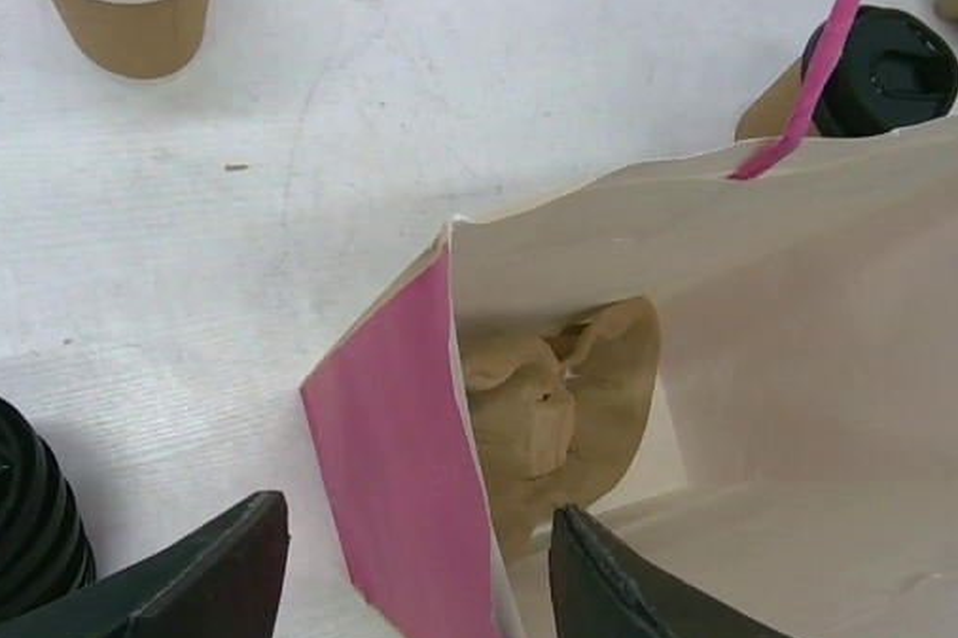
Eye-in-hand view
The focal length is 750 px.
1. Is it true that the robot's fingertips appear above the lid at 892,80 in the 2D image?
No.
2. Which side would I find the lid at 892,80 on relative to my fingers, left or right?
Right.
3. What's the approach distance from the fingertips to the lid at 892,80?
About 309mm.
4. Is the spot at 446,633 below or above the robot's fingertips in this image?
Below.
